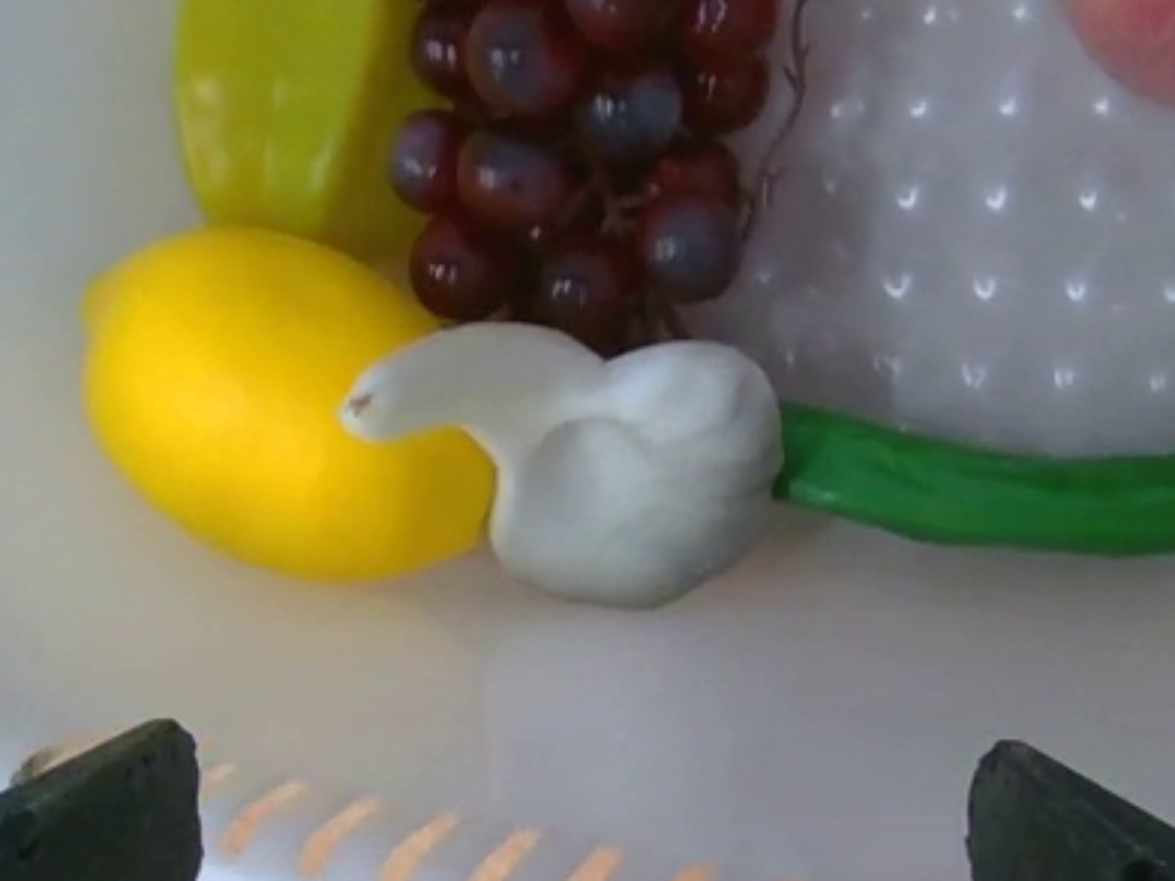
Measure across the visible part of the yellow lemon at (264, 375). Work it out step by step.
True size ≈ 6.8 cm
Edge pixels: (207, 229), (344, 579)
Size in pixels = √((344 − 207)² + (579 − 229)²) = 376 px
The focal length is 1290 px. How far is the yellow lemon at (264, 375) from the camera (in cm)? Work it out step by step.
Depth = focal length × true size ÷ size in pixels = 1290 × 6.8 ÷ 376 = 23.3 cm
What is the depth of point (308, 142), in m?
0.25
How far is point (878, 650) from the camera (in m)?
0.24
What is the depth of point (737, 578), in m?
0.26
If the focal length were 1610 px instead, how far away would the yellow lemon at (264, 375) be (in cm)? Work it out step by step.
Depth = focal length × true size ÷ size in pixels = 1610 × 6.8 ÷ 376 = 29.1 cm
